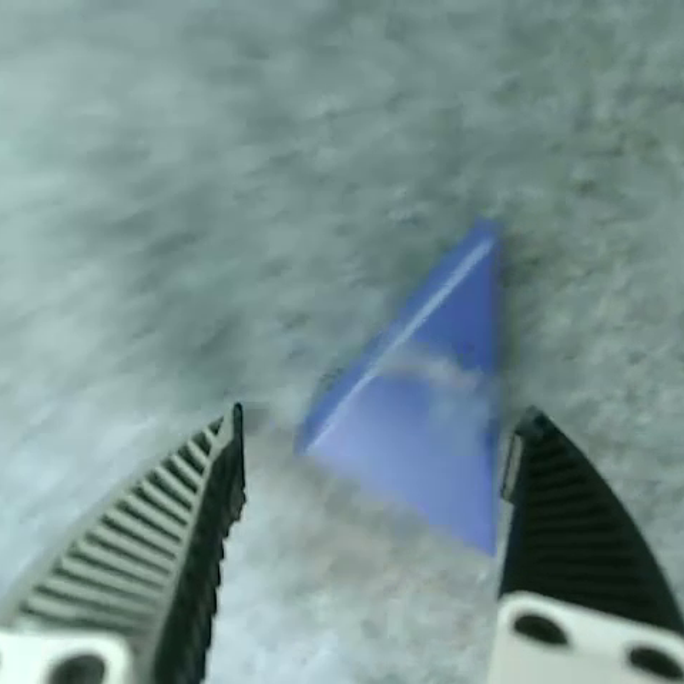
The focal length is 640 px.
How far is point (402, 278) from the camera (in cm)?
11.3
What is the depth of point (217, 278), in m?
0.113
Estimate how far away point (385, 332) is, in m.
0.118
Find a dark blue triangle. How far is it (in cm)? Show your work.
Location: (429, 428)
Endpoints: (329, 385), (497, 388)
Apparent size = √((497 − 329)² + (388 − 385)²) = 168 px
True size ≈ 3.2 cm
Distance from the camera = focal length × true size / apparent size = 640 × 3.2 / 168 = 12.2 cm
